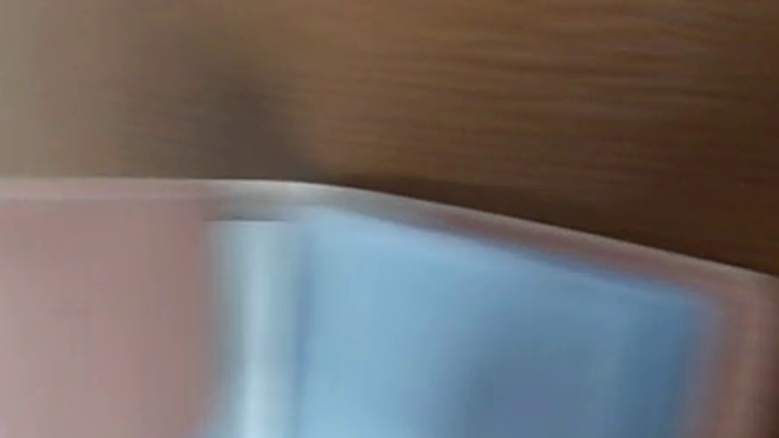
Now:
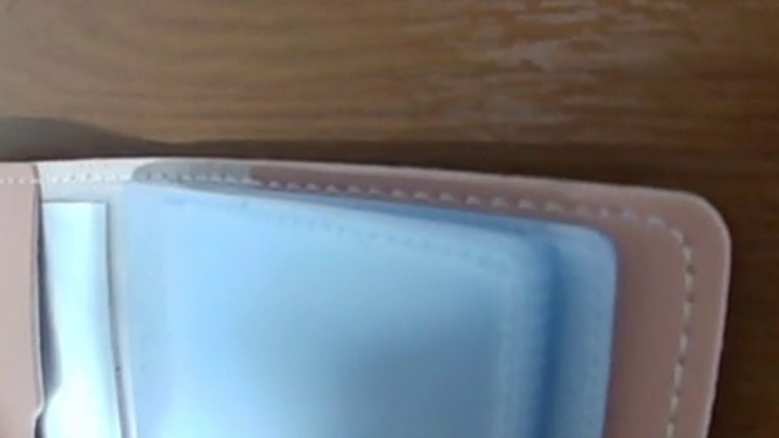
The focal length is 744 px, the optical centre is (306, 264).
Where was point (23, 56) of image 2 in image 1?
[327, 8]
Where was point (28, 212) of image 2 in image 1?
moved
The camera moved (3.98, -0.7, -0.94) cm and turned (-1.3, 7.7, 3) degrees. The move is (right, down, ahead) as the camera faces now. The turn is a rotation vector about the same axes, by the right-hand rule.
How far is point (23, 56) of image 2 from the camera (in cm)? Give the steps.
In image 1: (327, 8)
Lens distortion: too large to triangulate
Depth ≈ 13.3 cm
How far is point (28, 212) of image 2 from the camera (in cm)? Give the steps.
In image 1: it moved, so can't triangulate
Depth ≈ 12.1 cm
